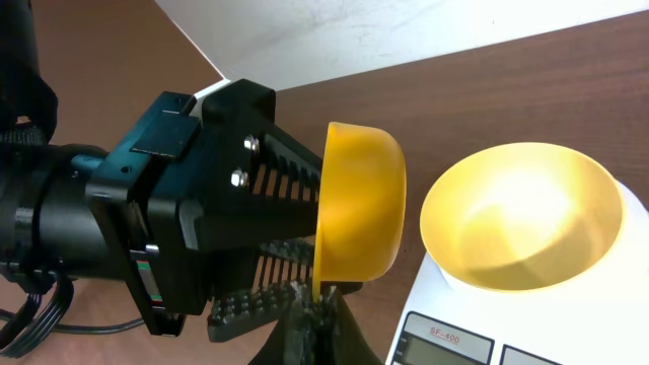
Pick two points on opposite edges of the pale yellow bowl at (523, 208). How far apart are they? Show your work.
True size ≈ 10.6 cm
Opposite edges: (522, 143), (522, 290)
Size in the image = 290 − 143 = 147 px
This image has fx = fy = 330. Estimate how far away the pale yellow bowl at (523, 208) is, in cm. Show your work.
Depth = focal length × true size ÷ size in the image = 330 × 10.6 ÷ 147 = 23.8 cm
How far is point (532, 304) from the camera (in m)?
0.216
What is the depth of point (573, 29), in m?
0.422
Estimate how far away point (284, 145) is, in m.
0.136
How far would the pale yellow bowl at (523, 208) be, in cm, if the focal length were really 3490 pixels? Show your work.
Depth = focal length × true size ÷ size in the image = 3490 × 10.6 ÷ 147 = 251.7 cm
